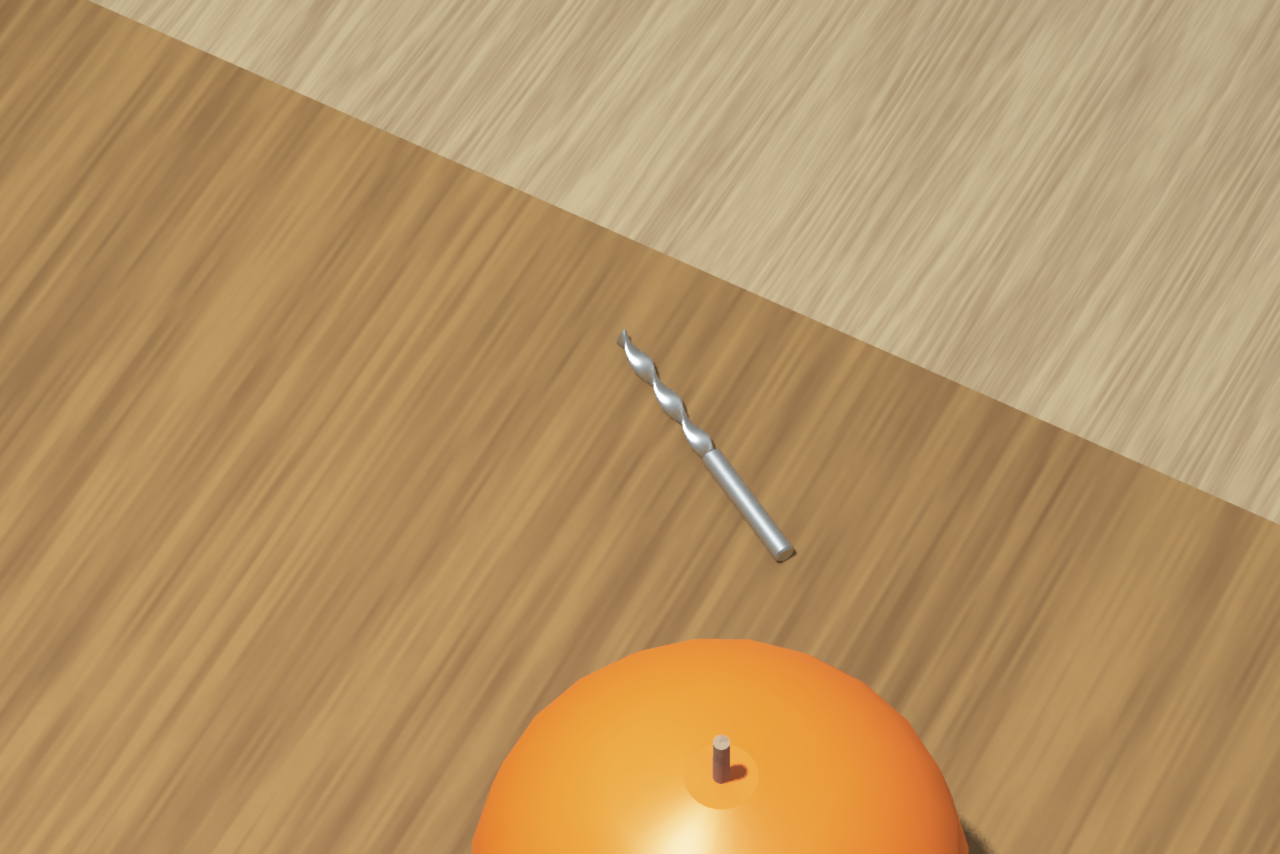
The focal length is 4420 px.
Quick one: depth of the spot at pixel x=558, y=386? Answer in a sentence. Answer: I'd say 766 millimeters.
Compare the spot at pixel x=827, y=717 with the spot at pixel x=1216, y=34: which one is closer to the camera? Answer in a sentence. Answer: It looks like the spot at pixel x=827, y=717 is nearer.
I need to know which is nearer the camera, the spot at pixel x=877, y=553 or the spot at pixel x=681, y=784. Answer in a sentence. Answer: The closer one is the spot at pixel x=681, y=784.
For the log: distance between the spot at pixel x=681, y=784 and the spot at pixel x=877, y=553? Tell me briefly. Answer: Just about 113 millimeters.
